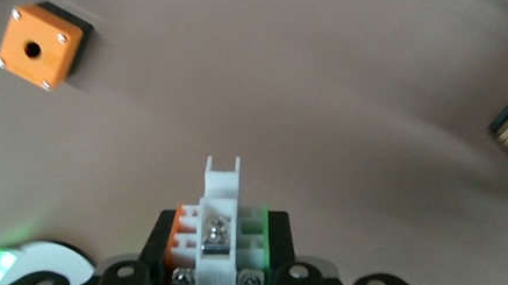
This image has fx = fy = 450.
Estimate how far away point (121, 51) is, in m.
0.575
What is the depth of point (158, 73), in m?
0.579
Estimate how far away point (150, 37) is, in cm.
56.5
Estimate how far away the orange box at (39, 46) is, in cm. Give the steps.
True size ≈ 9.9 cm
Edge pixels: (23, 78), (59, 7)
Apparent size = sqrt((59 - 23)^2 + (78 - 7)^2) = 80 px
Distance from the camera = focal length * true size / apparent size = 450 * 9.9 / 80 = 55.7 cm
